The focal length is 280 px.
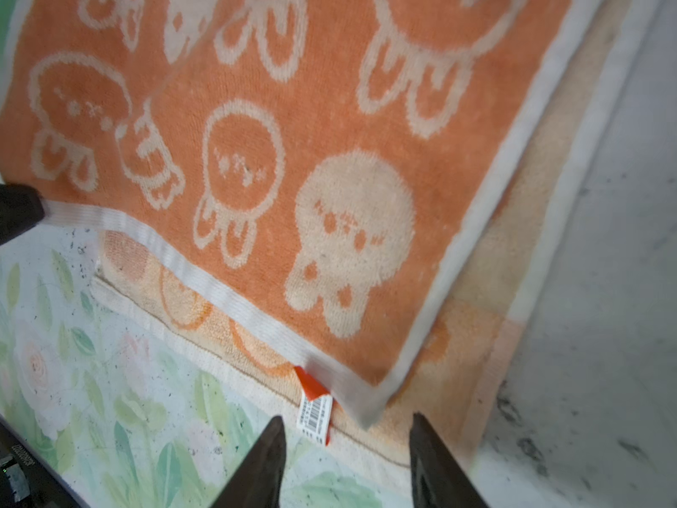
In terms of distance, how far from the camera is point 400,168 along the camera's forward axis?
0.323 ft

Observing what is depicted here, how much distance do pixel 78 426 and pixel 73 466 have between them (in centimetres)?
4.8

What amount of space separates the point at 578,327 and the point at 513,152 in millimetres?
54

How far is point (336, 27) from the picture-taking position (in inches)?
4.15

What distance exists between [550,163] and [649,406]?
71 mm

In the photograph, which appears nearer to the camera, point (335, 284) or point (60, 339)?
point (335, 284)

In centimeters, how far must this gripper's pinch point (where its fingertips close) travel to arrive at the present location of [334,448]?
4.7

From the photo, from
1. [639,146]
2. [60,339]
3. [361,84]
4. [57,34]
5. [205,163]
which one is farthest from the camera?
[60,339]

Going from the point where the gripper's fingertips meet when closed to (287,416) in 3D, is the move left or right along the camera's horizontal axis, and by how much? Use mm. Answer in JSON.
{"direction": "left", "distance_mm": 27}

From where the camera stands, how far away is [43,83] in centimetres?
19.5

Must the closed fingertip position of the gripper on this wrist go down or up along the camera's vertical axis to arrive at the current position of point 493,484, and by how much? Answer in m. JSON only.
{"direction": "down", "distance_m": 0.023}

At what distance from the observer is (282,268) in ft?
0.406

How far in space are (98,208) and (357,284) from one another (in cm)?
17.2

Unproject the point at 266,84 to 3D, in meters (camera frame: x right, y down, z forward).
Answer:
(-0.029, -0.064, 0.119)

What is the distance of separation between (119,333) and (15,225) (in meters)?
0.089

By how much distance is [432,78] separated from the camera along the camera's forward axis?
0.093 metres

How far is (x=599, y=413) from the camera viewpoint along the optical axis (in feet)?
0.269

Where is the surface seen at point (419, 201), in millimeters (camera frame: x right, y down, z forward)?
(28, -16, 96)

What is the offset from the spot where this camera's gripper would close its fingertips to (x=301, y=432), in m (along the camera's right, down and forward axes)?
(-0.020, 0.027, 0.044)

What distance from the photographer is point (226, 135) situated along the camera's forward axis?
0.130 m

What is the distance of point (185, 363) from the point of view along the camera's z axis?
0.174 meters

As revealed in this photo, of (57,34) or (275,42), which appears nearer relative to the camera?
(275,42)

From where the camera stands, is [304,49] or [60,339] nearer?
[304,49]

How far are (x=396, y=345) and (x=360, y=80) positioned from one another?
9.1 centimetres

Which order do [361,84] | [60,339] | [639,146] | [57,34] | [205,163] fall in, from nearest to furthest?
[639,146] → [361,84] → [205,163] → [57,34] → [60,339]

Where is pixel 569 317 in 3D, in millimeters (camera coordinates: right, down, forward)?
(71, 18, 84)

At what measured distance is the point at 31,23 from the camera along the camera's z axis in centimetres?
20.1
